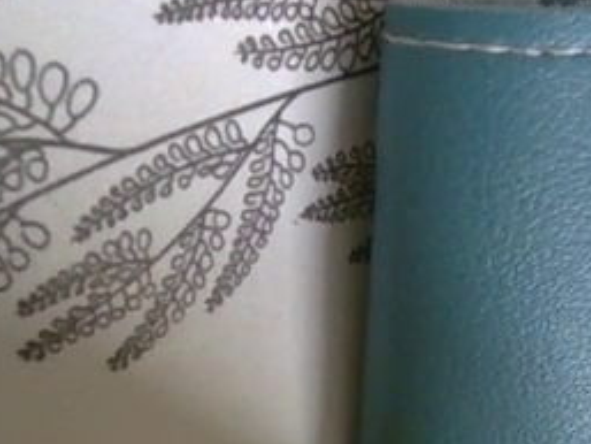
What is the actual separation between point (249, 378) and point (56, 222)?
24 mm

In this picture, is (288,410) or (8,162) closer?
(8,162)

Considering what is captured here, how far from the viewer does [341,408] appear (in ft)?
0.29

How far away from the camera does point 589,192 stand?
7.5 centimetres

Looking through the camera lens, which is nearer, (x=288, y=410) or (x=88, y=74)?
(x=88, y=74)

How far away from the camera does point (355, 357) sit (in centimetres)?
8.8

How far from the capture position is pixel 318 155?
0.08m

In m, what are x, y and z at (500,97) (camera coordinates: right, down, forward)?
(0.016, -0.010, 0.071)

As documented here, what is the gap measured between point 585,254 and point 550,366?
0.01 meters

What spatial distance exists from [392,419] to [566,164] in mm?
29

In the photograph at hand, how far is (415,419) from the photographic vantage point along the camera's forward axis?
0.08m

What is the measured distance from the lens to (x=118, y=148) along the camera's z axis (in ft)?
0.21

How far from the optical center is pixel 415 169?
7.5cm

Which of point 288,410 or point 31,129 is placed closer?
point 31,129

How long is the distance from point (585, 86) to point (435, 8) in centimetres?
1.4

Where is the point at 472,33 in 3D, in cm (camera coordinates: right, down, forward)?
(1.4, -1.5, 7.0)

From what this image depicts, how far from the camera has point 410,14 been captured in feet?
0.24

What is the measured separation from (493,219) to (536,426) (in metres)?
0.02

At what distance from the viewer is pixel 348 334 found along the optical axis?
8.6cm

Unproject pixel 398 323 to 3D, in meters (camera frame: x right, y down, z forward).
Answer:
(0.009, 0.009, 0.080)
